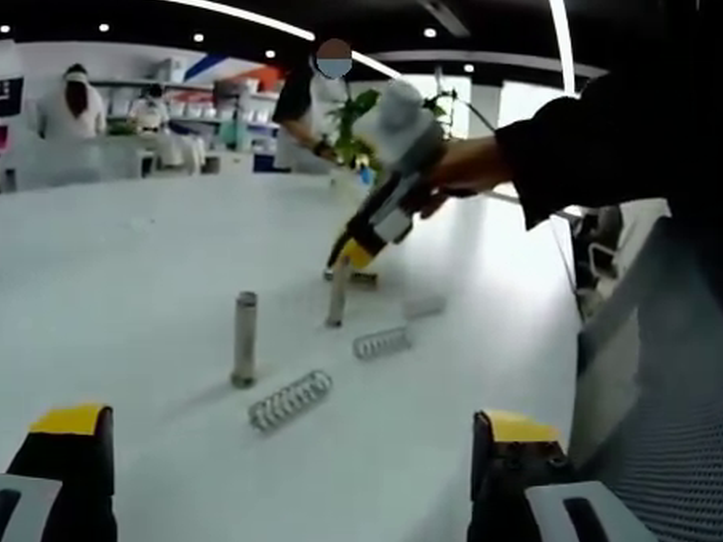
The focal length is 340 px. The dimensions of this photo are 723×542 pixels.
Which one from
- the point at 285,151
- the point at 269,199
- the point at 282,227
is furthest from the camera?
the point at 285,151

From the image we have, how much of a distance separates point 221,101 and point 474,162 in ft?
14.025

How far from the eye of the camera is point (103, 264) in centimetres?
29.5

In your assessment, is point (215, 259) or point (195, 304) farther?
point (215, 259)

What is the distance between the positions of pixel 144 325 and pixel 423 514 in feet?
0.743

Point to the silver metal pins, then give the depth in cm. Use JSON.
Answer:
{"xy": [245, 334], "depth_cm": 17.4}

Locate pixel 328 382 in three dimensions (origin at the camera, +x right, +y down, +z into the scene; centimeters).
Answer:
(-1.9, 7.0, 20.2)

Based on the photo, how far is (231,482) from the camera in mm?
122

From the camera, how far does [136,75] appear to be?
3144 millimetres

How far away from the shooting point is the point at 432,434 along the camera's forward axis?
177mm

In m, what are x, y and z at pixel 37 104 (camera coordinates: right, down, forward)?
(-2.397, -1.274, 1.428)

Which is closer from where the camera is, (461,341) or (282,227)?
(461,341)

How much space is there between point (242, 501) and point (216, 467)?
2.2cm

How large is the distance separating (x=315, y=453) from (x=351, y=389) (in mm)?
58

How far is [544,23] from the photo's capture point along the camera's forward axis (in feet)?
8.520

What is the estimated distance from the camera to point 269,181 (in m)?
1.148

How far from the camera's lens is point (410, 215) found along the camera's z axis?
1.058ft

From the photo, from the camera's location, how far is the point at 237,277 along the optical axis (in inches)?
13.19
